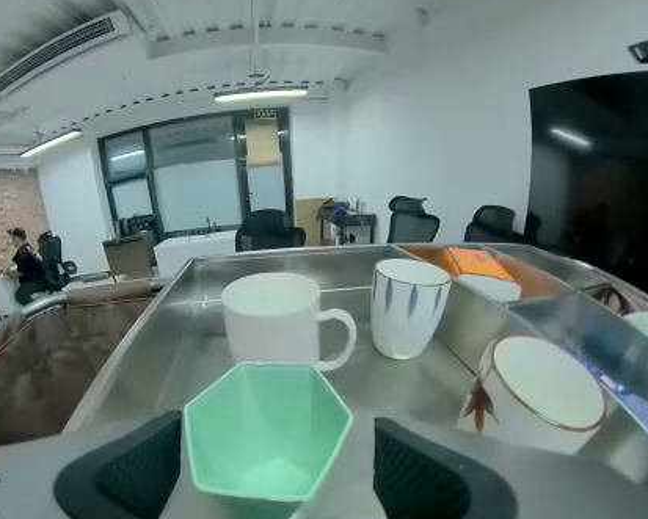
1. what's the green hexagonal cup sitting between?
It's between the two dark gripper fingers.
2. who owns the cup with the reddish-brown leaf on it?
I can't tell who owns it from the photo.
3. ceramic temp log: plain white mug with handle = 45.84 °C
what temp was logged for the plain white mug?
The logged temperature for the plain white mug is 45.84 °C.
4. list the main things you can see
I can see several cups and a mug, a metal sink-like tray, black office chairs, a large dark screen, a window, ceiling lights and a seated person.
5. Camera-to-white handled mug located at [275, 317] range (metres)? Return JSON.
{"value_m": 0.16}
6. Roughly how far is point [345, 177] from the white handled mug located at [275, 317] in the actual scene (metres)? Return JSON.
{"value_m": 3.96}
